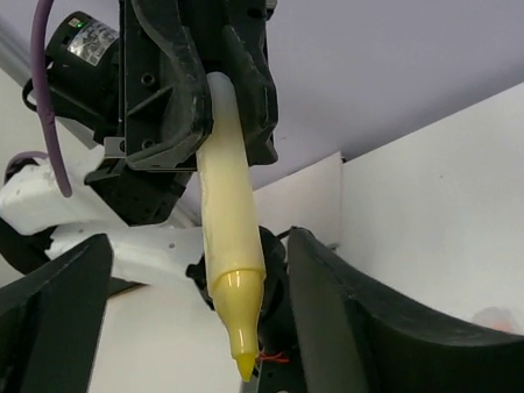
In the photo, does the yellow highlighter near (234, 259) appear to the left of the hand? no
